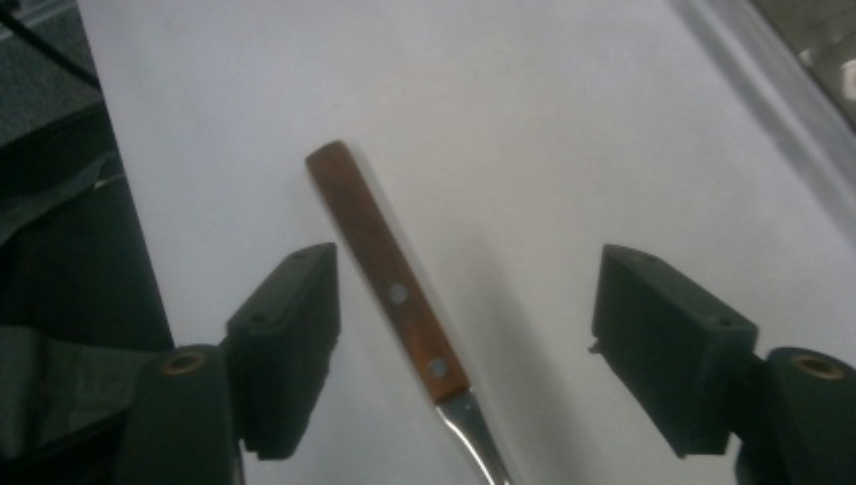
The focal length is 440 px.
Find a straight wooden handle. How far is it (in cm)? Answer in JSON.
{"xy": [334, 170], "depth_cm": 15.6}
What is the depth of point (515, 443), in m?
0.141
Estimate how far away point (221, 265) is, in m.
0.163
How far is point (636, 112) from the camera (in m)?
0.164
